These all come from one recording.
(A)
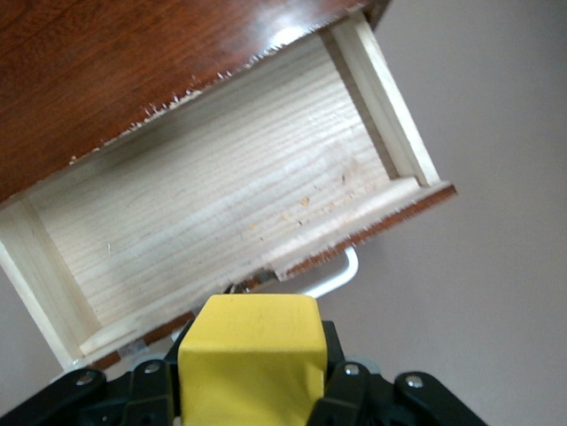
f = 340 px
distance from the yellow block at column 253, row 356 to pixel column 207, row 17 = 19.8 cm.
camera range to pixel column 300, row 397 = 11.4 cm.
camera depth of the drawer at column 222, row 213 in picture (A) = 30.5 cm.
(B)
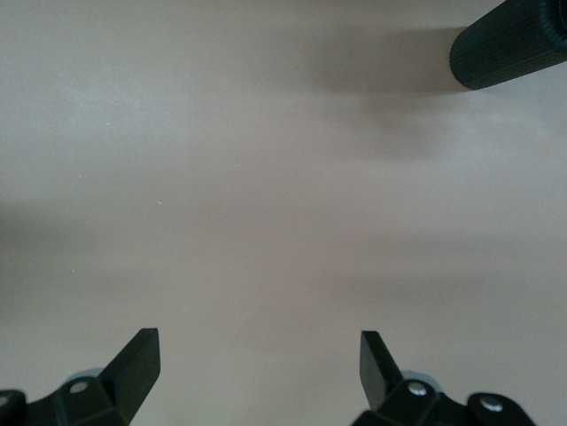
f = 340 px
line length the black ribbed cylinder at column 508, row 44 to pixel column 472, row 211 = 26.9 cm.
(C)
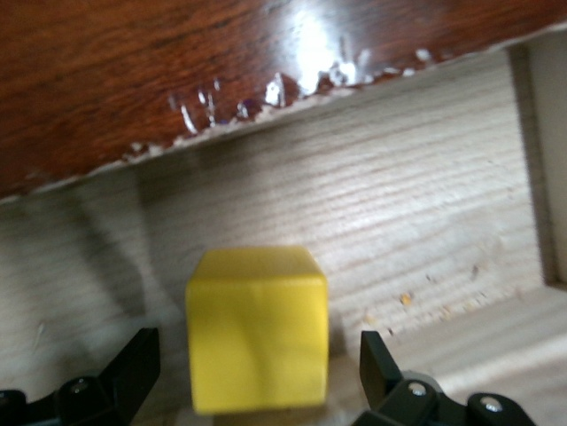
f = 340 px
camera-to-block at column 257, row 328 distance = 11.9 cm.
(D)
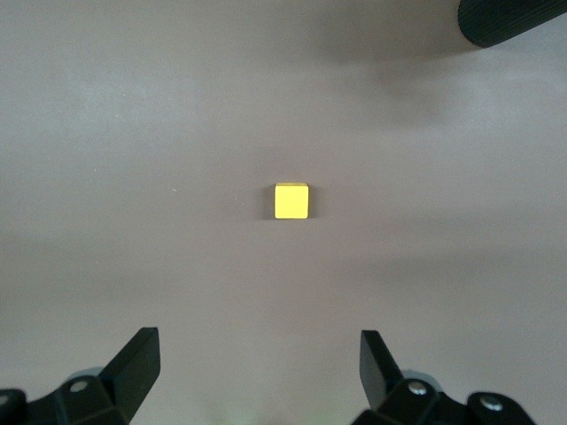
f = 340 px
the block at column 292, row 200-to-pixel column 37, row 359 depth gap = 11.0 cm.
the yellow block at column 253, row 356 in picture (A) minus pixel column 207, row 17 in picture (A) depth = -9.8 cm.
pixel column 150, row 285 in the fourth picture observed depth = 59.6 cm.
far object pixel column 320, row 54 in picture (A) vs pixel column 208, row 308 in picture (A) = Pixel column 320, row 54 in picture (A).
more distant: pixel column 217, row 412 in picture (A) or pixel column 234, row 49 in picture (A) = Pixel column 234, row 49 in picture (A).
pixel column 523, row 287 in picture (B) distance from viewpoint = 59.6 cm.
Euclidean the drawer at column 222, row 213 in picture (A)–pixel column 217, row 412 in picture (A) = 20.5 cm.
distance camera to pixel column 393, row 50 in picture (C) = 7.3 cm.
